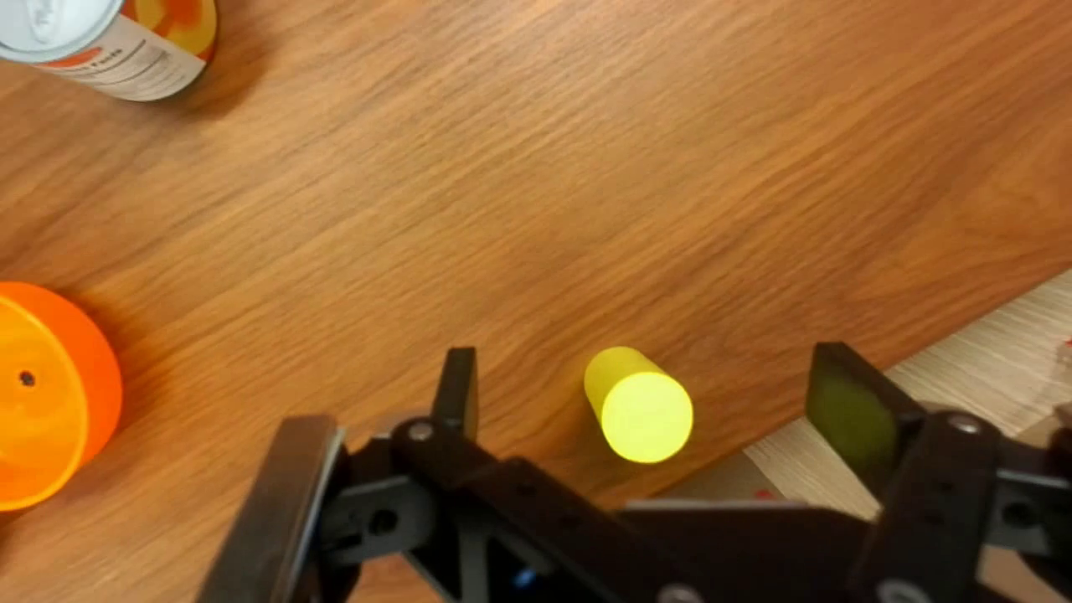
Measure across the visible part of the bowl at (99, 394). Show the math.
Actual span ≈ 7.5 cm
Opposite edges: (61, 296), (61, 488)
Span in the image = 488 − 296 = 192 px
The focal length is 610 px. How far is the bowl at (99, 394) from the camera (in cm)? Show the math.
Distance from the camera = focal length × actual span / span in the image = 610 × 7.5 / 192 = 23.8 cm
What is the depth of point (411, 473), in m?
0.107
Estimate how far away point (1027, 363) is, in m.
0.261
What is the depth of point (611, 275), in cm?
26.2
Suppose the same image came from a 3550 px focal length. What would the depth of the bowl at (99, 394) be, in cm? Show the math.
Distance from the camera = focal length × actual span / span in the image = 3550 × 7.5 / 192 = 138.7 cm
